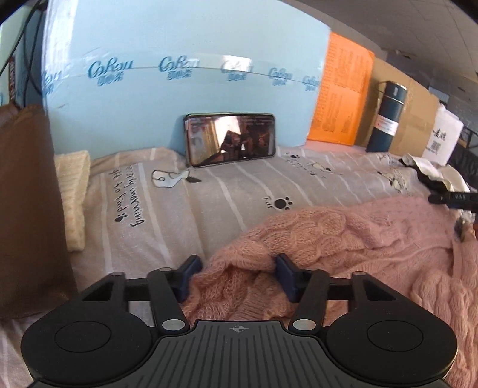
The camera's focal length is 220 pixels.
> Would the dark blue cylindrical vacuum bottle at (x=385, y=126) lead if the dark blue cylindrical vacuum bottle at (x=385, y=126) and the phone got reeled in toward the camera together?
No
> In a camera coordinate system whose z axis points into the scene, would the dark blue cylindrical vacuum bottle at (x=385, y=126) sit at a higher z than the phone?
Yes
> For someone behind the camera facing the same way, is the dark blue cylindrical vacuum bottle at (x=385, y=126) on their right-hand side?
Yes
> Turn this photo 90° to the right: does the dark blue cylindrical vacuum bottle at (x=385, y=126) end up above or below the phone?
Below
